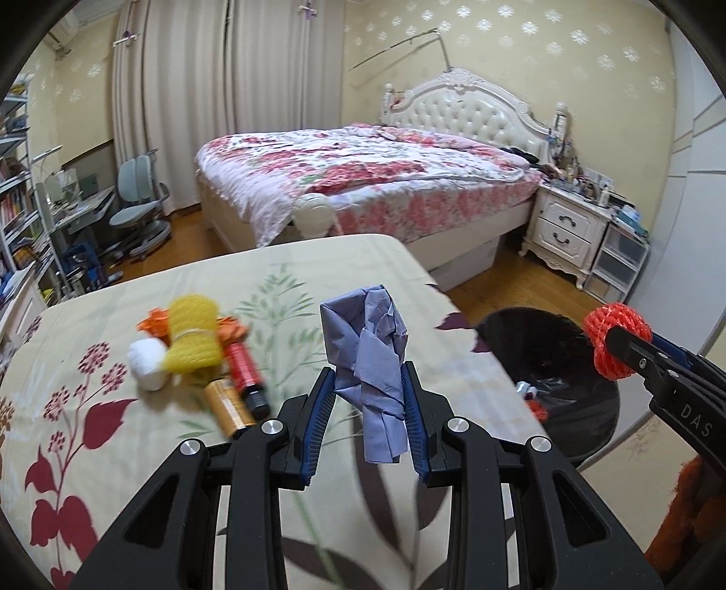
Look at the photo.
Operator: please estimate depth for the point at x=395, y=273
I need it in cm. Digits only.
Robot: 35.7
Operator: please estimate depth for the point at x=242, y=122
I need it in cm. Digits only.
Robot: 213.2
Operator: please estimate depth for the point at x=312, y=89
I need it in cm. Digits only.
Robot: 235.1
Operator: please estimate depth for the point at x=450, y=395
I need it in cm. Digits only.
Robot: 22.0
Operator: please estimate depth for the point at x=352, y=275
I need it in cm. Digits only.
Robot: 34.8
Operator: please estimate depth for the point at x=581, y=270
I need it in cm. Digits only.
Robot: 140.8
